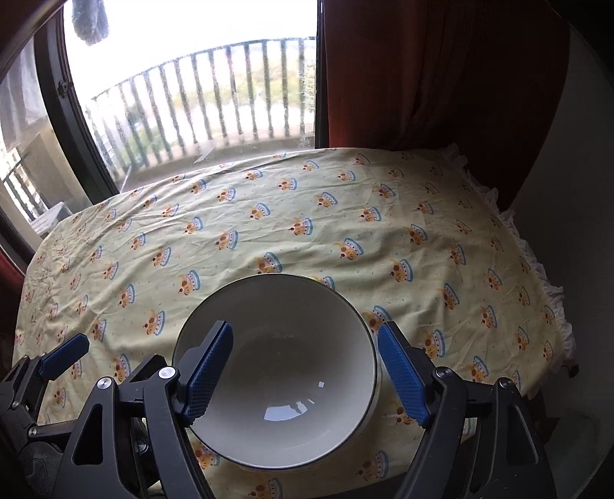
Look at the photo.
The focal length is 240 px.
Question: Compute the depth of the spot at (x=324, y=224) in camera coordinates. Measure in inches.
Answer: Approximately 14.4in

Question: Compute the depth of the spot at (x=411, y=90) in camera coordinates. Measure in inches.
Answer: Approximately 13.5in

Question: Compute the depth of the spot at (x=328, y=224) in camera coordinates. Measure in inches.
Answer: Approximately 14.4in

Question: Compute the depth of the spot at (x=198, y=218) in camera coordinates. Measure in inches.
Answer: Approximately 15.0in

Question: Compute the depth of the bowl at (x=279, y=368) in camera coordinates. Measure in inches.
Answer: Approximately 6.4in

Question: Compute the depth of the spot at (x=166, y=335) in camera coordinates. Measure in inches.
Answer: Approximately 10.1in

